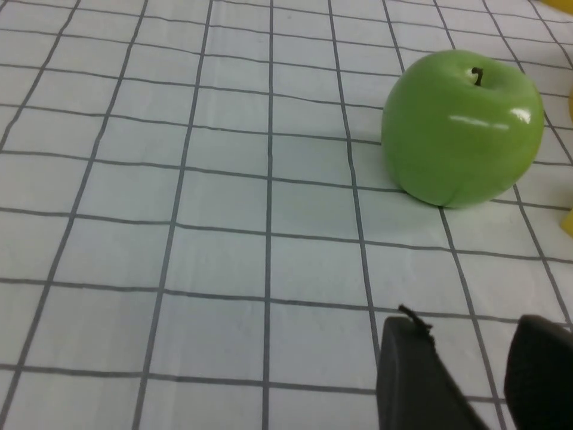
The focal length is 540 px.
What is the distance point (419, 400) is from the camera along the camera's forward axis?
87 mm

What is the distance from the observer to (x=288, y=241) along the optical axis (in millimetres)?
280

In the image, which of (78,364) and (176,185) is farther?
(176,185)

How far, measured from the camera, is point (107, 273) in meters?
0.25

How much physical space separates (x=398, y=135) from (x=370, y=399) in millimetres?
137

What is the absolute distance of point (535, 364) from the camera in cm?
10.5

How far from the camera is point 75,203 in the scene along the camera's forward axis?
275 millimetres

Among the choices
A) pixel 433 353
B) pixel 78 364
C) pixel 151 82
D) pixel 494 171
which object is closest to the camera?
pixel 433 353

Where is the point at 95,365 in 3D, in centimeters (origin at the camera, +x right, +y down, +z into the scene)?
(-7.8, 6.2, 21.7)

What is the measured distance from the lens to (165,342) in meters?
0.23

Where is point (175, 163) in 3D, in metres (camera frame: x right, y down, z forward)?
(-0.064, -0.029, 0.307)

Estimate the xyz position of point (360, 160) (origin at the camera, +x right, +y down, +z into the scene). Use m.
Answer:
(0.045, -0.033, 0.334)

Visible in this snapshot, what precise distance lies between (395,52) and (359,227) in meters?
0.20

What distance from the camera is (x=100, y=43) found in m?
0.38

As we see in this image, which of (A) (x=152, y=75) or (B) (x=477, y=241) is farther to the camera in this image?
(A) (x=152, y=75)

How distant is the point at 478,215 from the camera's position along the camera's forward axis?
0.32 metres

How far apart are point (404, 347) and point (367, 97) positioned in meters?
0.30

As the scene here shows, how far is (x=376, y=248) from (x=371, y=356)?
65 millimetres

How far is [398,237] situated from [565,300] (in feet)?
0.29

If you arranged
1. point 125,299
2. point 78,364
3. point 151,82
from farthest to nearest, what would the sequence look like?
point 151,82
point 125,299
point 78,364

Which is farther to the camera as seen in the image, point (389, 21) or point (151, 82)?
point (389, 21)

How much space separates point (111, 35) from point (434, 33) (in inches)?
10.43

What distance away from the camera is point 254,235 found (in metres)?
0.28
